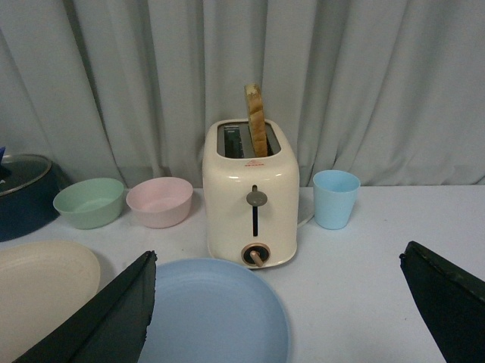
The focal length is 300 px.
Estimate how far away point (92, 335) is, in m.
0.069
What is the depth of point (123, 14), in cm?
43.4
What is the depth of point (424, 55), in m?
0.483
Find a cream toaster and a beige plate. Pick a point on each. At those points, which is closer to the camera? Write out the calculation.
Cream toaster: pixel (251, 192), depth ≈ 36.1 cm
Beige plate: pixel (49, 277), depth ≈ 42.7 cm
Comparison: 36.1 < 42.7
Closer: cream toaster
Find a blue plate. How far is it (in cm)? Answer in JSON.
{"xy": [217, 313], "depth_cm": 37.4}
